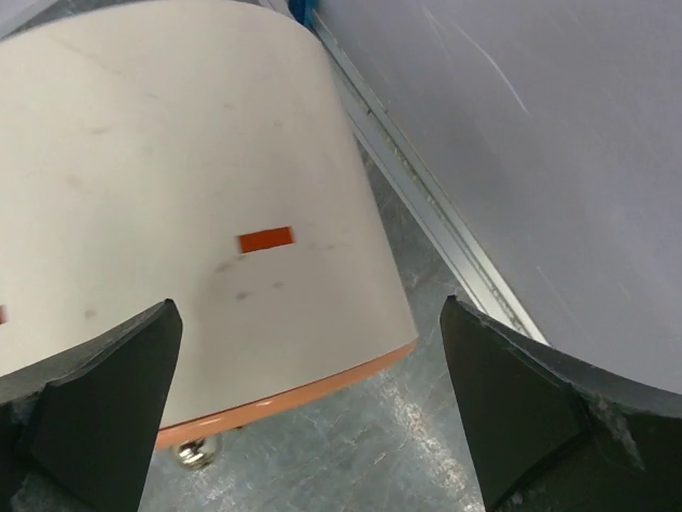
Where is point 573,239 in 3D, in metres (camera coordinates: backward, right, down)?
(-0.295, 0.143, -0.010)

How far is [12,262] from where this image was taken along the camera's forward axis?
0.170m

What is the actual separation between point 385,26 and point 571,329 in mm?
277

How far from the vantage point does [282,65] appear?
0.670 ft

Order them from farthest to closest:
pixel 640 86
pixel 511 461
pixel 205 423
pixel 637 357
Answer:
1. pixel 637 357
2. pixel 640 86
3. pixel 205 423
4. pixel 511 461

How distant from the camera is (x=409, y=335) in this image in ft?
0.710

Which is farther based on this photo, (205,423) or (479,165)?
(479,165)

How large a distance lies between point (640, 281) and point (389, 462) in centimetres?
24.7

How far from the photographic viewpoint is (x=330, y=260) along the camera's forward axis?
0.189 meters

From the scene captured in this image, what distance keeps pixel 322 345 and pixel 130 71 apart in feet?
0.425

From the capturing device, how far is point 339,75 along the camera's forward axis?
47.2 centimetres

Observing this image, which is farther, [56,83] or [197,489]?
[197,489]

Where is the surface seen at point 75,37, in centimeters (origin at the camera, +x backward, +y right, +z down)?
(-17.7, -10.5, -8.6)

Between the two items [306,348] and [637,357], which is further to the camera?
[637,357]

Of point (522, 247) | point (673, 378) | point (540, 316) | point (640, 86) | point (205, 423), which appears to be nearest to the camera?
point (205, 423)

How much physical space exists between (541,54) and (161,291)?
7.79 inches

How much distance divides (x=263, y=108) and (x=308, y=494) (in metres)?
0.337

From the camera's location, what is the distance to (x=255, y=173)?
18.2 centimetres

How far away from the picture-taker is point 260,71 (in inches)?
7.67

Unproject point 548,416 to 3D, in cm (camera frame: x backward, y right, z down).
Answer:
(-8.4, 3.7, 2.8)

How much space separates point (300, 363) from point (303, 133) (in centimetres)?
9.7

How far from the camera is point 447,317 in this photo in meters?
0.148

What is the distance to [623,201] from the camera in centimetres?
23.3
